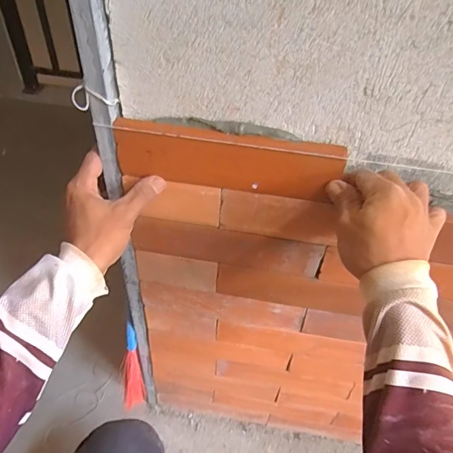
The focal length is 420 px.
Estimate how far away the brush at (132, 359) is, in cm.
71.1
